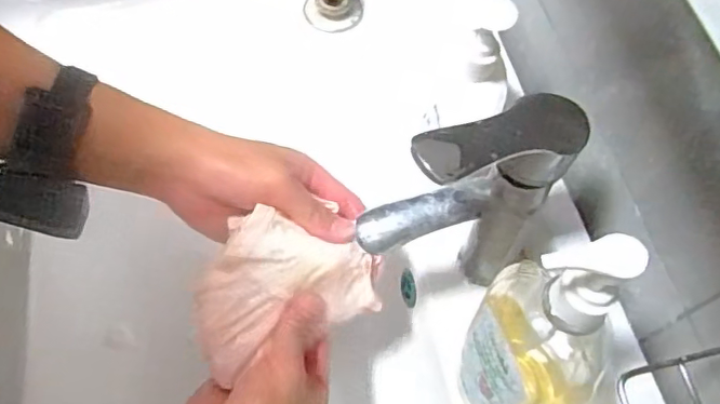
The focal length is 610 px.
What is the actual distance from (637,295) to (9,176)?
1.339 feet

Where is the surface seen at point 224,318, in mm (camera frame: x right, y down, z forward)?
(-93, 79, 416)

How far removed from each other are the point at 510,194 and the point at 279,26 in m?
0.387

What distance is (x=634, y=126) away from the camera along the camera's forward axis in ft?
1.262

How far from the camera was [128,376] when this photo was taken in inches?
20.28

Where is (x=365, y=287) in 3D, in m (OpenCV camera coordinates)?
(0.004, 0.061, 0.433)

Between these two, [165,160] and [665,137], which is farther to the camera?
[165,160]

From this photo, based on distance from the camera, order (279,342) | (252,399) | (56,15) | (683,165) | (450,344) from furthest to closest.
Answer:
(56,15) → (450,344) → (279,342) → (252,399) → (683,165)

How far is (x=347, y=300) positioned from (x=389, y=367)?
11.4 cm

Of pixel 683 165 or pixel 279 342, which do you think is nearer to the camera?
pixel 683 165

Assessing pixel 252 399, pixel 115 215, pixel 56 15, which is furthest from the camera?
pixel 56 15

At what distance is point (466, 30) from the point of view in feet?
1.988

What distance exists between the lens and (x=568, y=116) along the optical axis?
1.093 ft

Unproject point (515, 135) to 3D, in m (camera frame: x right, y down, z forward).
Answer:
(0.079, -0.034, 0.310)

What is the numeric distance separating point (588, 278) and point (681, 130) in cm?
12.3

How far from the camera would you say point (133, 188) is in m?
0.419

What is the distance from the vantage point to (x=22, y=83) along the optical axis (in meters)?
0.365

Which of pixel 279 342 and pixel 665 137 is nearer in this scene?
pixel 665 137

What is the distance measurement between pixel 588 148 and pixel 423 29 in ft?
0.869

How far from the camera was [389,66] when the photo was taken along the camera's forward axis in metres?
0.645

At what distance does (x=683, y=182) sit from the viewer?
0.348m

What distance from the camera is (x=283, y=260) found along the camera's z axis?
0.417m

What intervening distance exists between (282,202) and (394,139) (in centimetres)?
25.6
